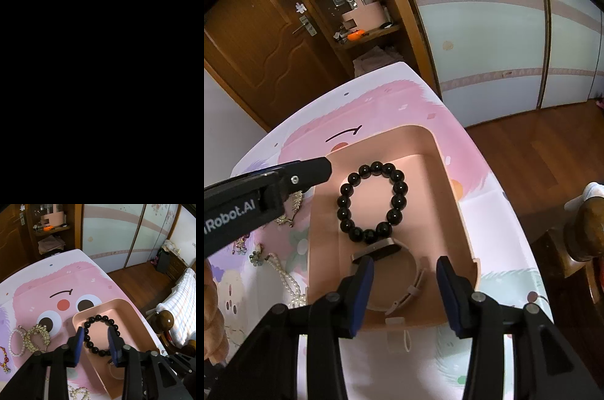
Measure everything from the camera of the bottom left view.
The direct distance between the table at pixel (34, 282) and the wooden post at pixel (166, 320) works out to 58.0cm.
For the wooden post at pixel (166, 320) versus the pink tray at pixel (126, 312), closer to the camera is the pink tray.
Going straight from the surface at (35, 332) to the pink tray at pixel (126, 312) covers 22.5cm.
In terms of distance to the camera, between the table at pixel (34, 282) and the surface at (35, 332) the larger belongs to the table at pixel (34, 282).
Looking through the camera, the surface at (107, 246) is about 88.1cm away.
